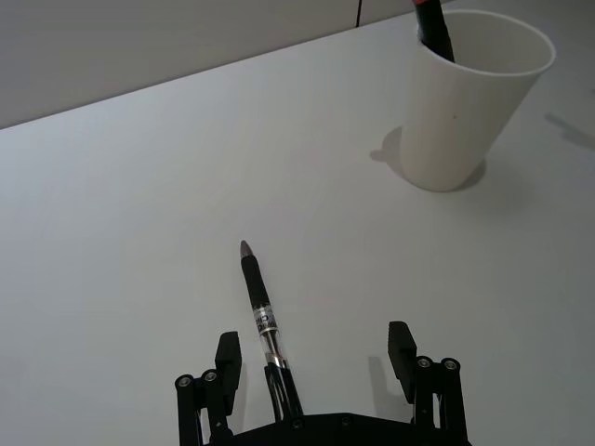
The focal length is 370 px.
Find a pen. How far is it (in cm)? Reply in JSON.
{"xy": [434, 36], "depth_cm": 21.9}
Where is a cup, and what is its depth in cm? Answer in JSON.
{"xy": [463, 101], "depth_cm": 22.6}
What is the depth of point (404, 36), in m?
0.479
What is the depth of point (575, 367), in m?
0.218
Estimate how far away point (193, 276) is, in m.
0.244
